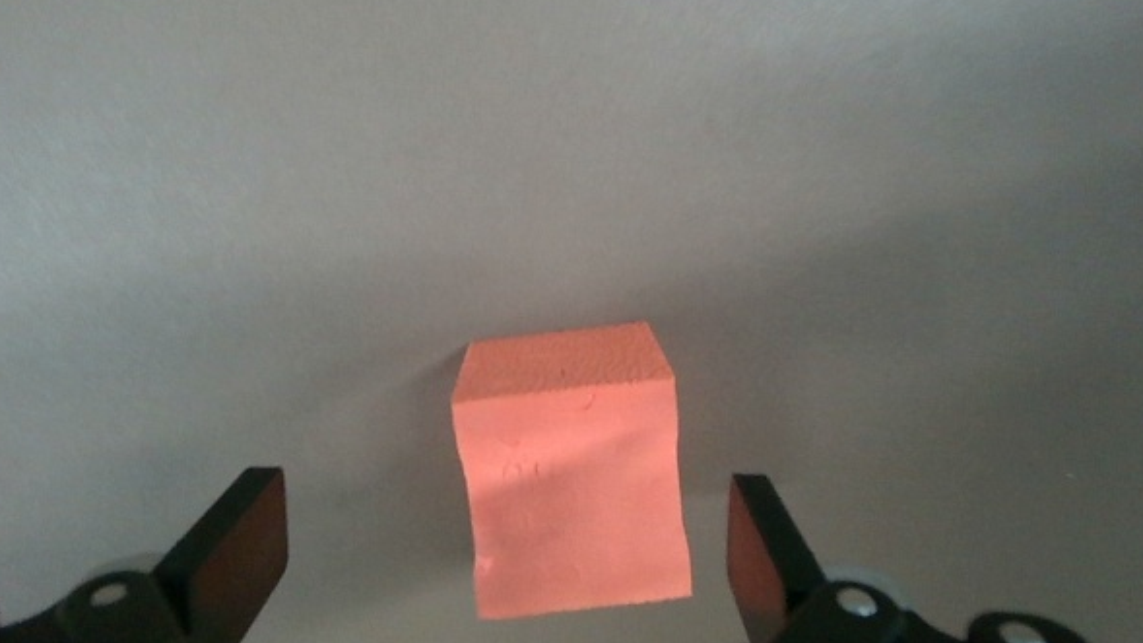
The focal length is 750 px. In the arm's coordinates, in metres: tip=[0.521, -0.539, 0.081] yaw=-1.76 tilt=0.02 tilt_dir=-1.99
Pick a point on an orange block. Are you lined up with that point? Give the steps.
Orange block: at (569, 467)
Going straight down, the gripper lands at: (513, 462)
Error right in the picture ≈ 0.015 m
Error up in the picture ≈ -0.001 m
Picture right, in the arm's axes = (cos(yaw), sin(yaw)) = (cos(-1.76), sin(-1.76)) = (-0.188, -0.982)
Picture up, in the arm's axes = (-sin(yaw), cos(yaw)) = (0.982, -0.188)
Move = error right · picture right + error up · picture up = 0.015 · (-0.188, -0.982) + (-0.001) · (0.982, -0.188) = (-0.004, -0.015) m
Target = tip + move = (0.521, -0.539) + (-0.004, -0.015) = (0.517, -0.554) m
Distance to move = √((-0.004)² + (-0.015)²) = 0.016 m
Lined up (within 0.02 m)? 0.016 < 0.02, so yes
